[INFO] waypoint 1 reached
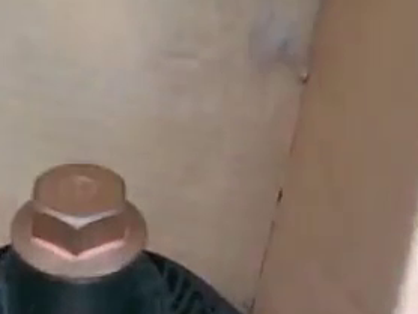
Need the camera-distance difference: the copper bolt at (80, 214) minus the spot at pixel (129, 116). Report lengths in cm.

-5.1

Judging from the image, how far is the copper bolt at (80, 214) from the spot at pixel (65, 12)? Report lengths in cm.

6.5

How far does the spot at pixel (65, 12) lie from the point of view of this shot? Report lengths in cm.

15.0

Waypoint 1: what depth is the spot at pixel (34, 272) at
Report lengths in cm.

10.3

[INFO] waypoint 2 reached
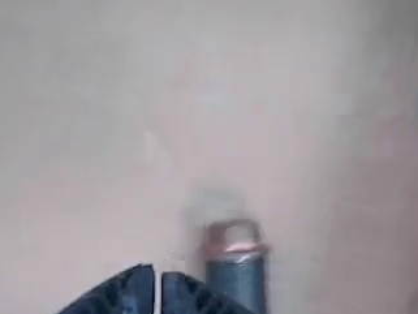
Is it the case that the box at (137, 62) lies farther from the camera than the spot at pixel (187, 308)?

Yes.

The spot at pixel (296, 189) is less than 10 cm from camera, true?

No.

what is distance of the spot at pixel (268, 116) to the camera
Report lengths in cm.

17.9

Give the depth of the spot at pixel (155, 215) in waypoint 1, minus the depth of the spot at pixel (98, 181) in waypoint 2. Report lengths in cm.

-3.3

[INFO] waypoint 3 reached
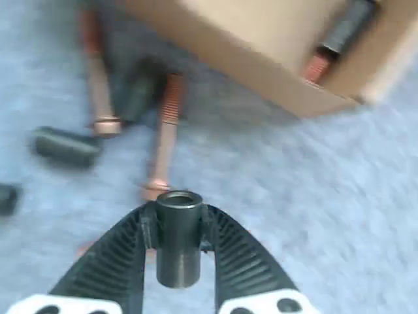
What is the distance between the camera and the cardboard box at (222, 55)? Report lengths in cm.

14.8

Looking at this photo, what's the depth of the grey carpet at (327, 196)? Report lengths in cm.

17.9

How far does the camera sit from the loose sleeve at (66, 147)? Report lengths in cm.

17.2

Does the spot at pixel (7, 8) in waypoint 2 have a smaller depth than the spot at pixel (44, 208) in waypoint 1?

No.

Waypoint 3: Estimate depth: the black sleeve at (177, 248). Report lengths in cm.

11.6

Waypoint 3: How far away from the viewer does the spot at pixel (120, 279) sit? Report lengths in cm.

8.4

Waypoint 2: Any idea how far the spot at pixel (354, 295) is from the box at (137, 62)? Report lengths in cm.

9.7

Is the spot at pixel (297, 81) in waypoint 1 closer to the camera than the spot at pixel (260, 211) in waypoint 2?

Yes.

